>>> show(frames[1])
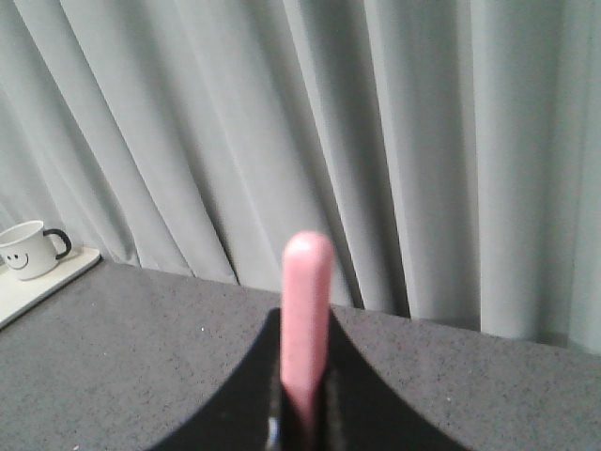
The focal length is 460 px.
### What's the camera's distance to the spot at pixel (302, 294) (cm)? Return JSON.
{"result_cm": 7.6}

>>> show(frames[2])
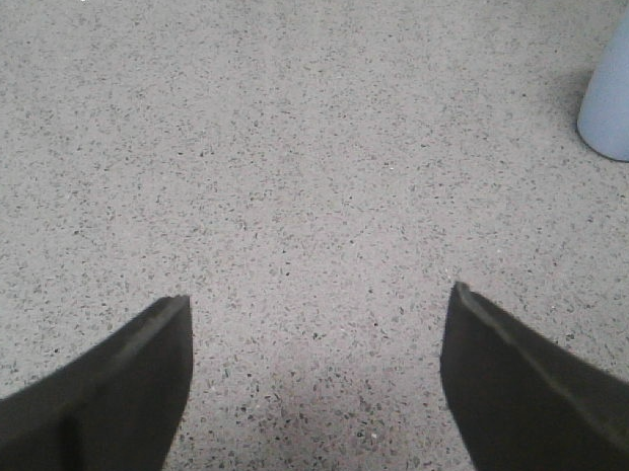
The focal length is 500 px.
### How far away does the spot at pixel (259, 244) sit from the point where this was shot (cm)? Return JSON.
{"result_cm": 29.3}

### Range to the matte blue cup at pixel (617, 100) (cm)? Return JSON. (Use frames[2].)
{"result_cm": 30.5}

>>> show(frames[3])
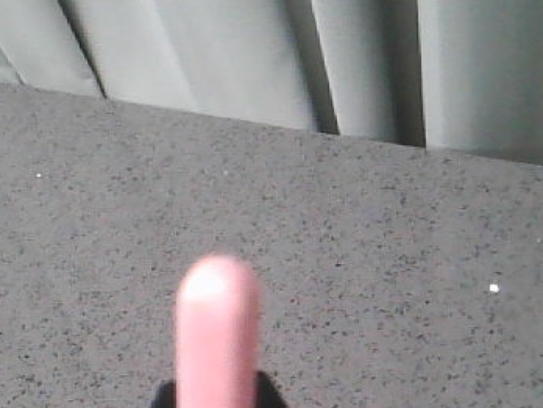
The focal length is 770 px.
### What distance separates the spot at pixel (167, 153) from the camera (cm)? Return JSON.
{"result_cm": 55.7}

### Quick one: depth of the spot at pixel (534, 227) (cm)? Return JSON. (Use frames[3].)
{"result_cm": 43.9}

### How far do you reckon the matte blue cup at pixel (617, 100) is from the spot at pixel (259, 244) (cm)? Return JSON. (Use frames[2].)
{"result_cm": 23.7}

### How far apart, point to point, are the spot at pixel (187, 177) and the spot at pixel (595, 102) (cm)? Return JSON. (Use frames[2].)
{"result_cm": 26.8}

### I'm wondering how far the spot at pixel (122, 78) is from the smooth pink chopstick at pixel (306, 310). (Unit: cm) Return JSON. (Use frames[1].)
{"result_cm": 59.2}

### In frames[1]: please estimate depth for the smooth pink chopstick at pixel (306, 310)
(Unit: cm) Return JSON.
{"result_cm": 7.7}

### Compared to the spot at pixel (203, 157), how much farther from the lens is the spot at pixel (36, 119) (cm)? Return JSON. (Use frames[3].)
{"result_cm": 8.4}

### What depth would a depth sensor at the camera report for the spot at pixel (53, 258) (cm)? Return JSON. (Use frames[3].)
{"result_cm": 49.3}

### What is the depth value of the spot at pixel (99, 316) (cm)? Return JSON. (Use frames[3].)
{"result_cm": 44.7}

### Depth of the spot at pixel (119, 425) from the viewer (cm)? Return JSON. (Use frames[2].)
{"result_cm": 8.1}

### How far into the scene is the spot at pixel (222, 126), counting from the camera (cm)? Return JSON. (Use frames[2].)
{"result_cm": 33.9}

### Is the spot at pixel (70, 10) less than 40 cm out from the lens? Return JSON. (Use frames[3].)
{"result": false}

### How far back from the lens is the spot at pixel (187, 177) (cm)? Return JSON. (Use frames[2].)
{"result_cm": 31.5}

